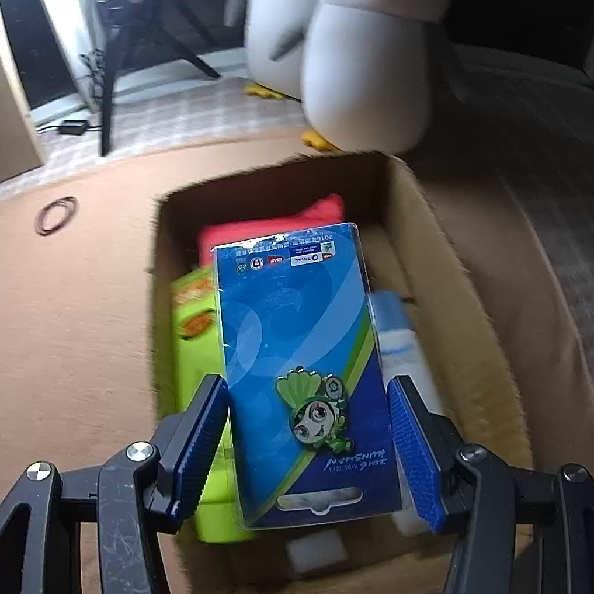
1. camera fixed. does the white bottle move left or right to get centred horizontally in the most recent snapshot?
left
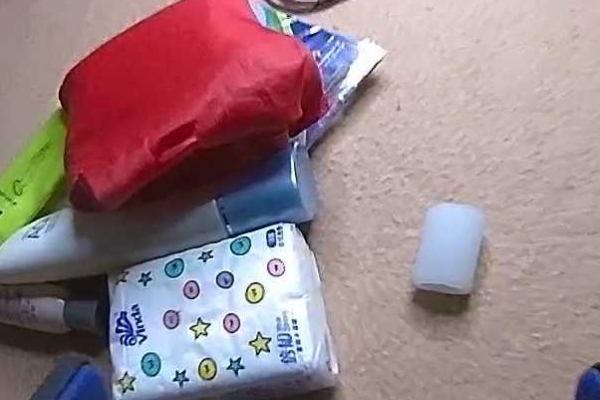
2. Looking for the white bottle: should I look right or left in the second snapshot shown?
left
